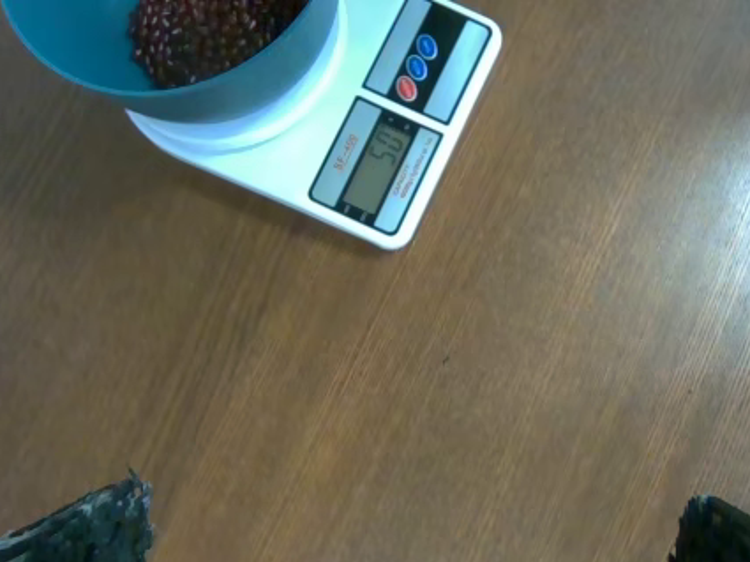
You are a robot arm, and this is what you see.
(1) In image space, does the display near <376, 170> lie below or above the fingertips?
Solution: Above
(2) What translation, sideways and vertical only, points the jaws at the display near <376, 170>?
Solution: 2.6 cm to the left, then 0.4 cm up
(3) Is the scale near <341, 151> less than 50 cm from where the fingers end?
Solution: Yes
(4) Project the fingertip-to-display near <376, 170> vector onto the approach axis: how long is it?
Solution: 26.3 cm
